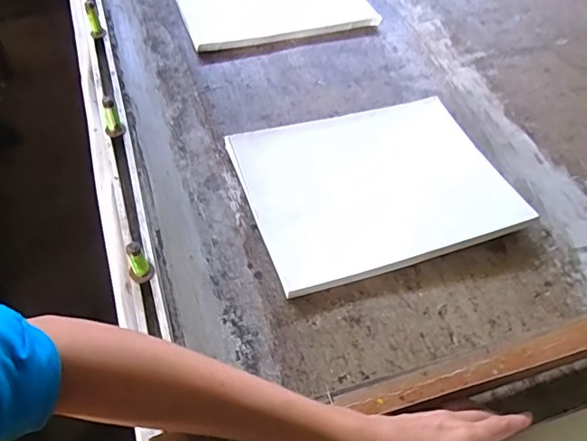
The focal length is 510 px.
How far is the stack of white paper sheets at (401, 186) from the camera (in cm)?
56.0
